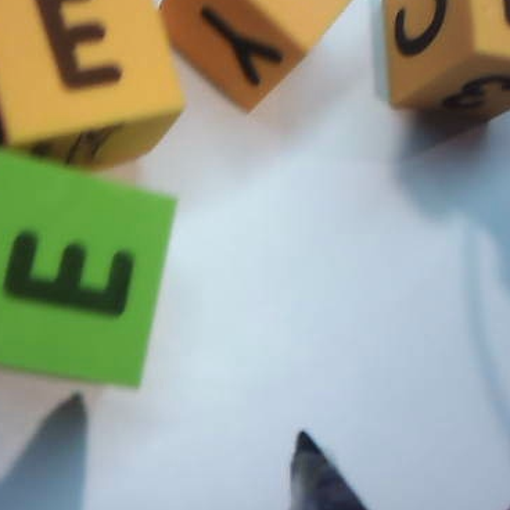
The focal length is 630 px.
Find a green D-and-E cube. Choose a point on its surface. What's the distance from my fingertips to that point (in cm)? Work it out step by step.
Where the fingertips would meet: pixel (130, 454), depth ≈ 9.5 cm
Green D-and-E cube: pixel (51, 294), depth ≈ 15.5 cm
Ahead = object depth - fingertip depth = 15.5 - 9.5 = 6.0 cm
Right of the fingertips ≈ -2.5 cm
Down from the fingertips ≈ -1.5 cm
Total distance = √(ahead² + right² + down²) = √(6.0² + (-2.5)² + (-1.5)²) = 6.7 cm
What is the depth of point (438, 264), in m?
0.250
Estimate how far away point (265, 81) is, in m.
0.218
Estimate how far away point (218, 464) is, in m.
0.206
